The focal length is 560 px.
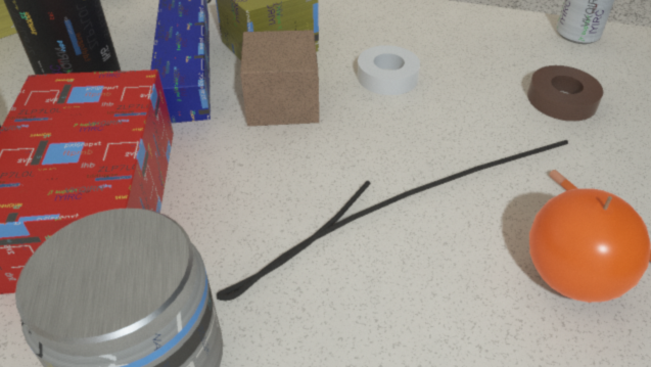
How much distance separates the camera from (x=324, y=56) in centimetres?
60.8

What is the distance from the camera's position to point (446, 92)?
56.0cm

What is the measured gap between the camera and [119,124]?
41.7 cm

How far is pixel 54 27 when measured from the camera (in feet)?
1.63

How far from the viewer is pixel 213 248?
0.42 metres

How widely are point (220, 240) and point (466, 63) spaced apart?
0.34 metres

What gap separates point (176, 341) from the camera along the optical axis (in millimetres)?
289

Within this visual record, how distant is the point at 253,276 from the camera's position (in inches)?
15.68

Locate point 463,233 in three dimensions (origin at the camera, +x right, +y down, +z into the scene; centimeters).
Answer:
(10.7, 3.9, 42.8)

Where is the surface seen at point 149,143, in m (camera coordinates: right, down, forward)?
(-0.129, -0.030, 0.427)

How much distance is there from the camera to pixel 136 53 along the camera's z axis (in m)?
0.61

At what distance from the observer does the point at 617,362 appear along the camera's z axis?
35.0 cm

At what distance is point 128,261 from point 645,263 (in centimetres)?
30.7

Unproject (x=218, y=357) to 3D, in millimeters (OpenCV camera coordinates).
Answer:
(-63, 103, 345)

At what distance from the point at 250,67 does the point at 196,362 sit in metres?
0.26
